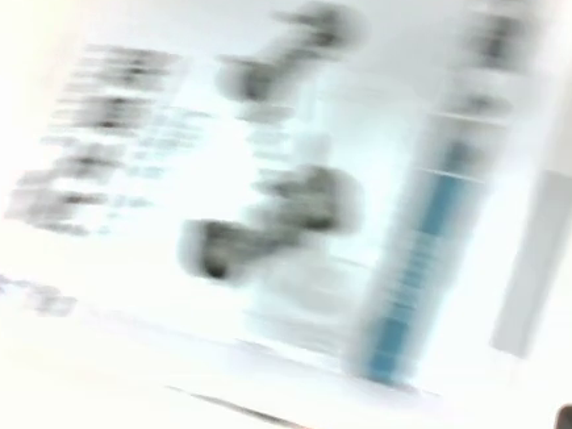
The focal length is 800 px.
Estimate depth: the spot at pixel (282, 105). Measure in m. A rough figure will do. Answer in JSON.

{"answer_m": 0.38}

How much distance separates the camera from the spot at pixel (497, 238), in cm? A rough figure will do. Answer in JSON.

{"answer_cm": 33}

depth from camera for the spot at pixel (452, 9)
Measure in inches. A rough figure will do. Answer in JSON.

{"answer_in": 15}

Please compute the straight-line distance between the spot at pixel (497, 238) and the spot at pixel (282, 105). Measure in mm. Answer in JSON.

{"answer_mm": 118}

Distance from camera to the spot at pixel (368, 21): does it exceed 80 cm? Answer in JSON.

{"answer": false}

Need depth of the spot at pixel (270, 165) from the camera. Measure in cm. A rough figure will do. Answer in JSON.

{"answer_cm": 37}

